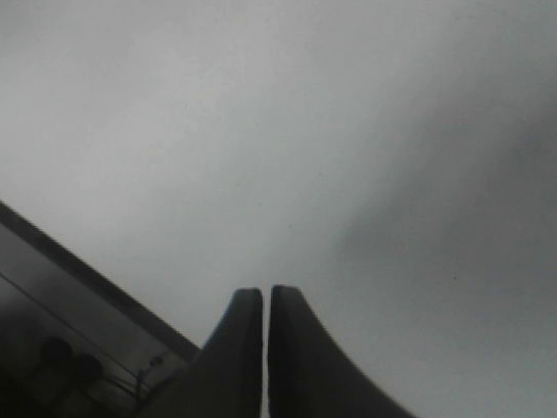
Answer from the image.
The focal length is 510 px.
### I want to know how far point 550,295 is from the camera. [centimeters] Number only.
19.6

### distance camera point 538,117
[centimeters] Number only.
18.2

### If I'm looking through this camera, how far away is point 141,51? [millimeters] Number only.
200

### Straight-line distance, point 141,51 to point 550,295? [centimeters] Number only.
18.2

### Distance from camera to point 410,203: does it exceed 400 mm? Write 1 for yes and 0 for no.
0

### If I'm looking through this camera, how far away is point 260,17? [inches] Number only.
7.4

